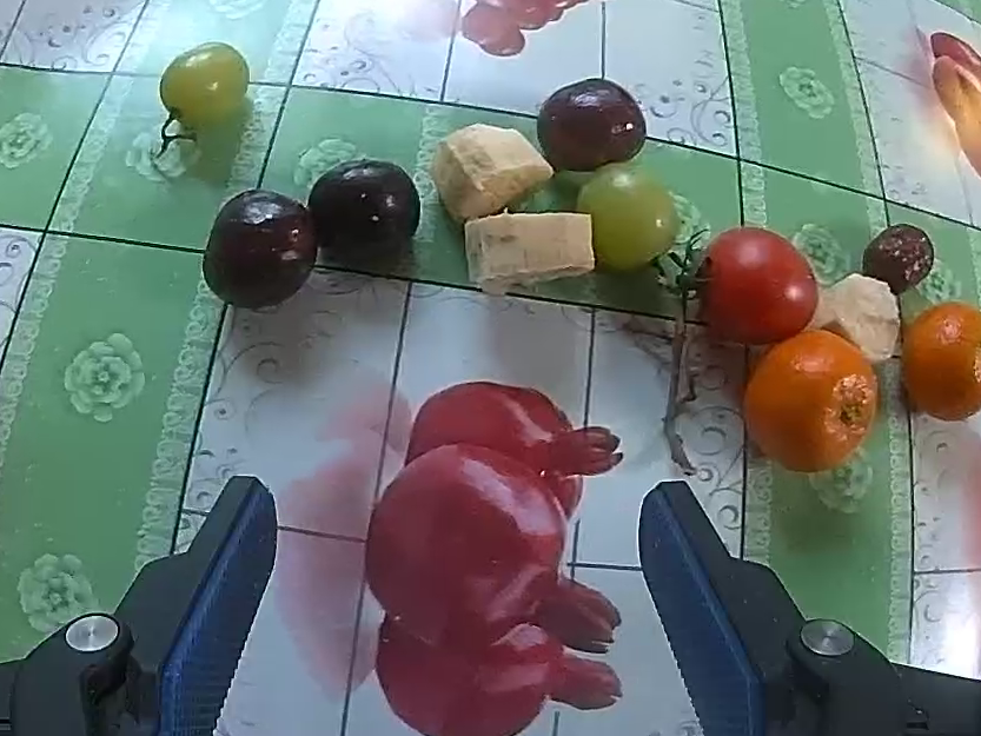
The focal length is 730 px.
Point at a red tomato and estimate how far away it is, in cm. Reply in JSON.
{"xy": [755, 278], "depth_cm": 17.4}
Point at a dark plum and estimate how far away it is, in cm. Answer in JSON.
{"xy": [264, 246], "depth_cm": 16.6}
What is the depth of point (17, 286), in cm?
17.9
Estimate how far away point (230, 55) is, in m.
0.19
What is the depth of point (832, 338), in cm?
16.7
